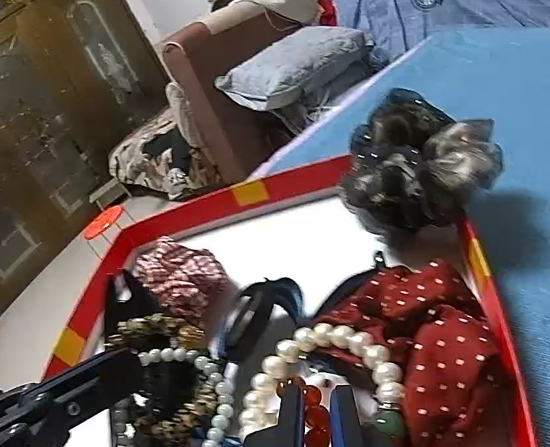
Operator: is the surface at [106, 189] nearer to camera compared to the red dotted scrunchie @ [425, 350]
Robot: No.
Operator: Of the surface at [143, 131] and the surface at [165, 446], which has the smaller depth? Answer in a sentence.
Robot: Of the surface at [143, 131] and the surface at [165, 446], the lower depth value goes to the surface at [165, 446].
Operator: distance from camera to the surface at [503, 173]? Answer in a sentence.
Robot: Looking through the camera, the surface at [503, 173] is about 9.2 inches away.
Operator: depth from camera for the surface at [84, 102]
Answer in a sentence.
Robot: In this image, the depth of the surface at [84, 102] is roughly 122.0 inches.
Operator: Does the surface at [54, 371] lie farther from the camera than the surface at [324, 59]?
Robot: No.
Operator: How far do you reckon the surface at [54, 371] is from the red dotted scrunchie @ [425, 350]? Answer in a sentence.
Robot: The Euclidean distance from the surface at [54, 371] to the red dotted scrunchie @ [425, 350] measures 8.8 inches.
